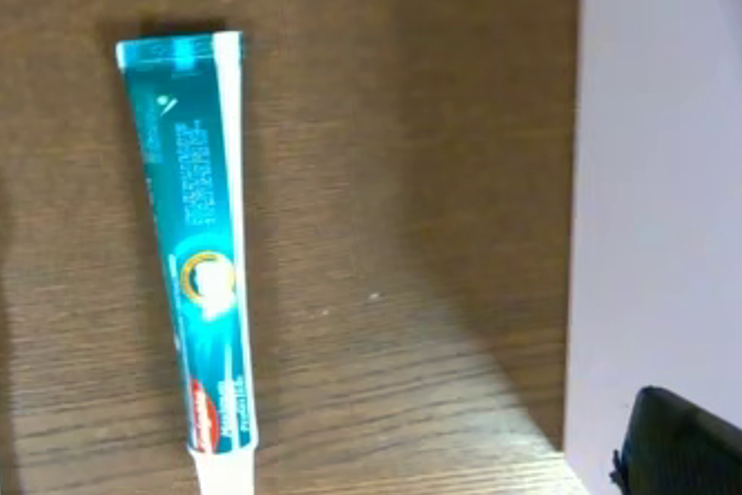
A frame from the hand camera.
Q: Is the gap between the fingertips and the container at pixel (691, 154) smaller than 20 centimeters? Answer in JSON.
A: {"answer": true}
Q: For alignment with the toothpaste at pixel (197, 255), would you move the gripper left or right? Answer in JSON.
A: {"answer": "left"}
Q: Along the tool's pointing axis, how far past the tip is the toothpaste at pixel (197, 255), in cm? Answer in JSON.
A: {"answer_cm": 10.6}
